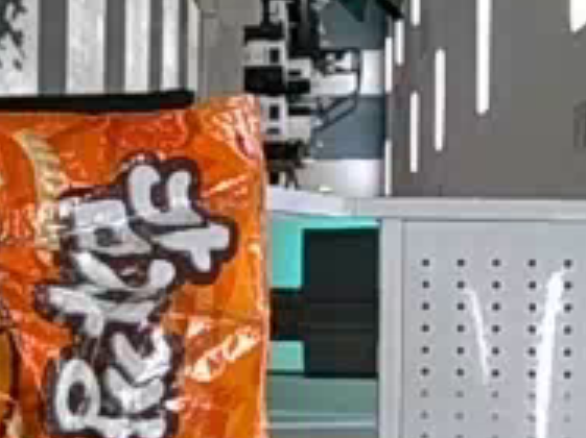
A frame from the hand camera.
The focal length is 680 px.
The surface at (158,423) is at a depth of 24 centimetres.
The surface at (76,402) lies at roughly 24 centimetres from the camera.
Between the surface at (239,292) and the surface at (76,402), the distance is 7 centimetres.
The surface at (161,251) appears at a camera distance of 25 centimetres.
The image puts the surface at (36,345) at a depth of 23 centimetres.
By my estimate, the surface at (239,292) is 26 centimetres from the camera.
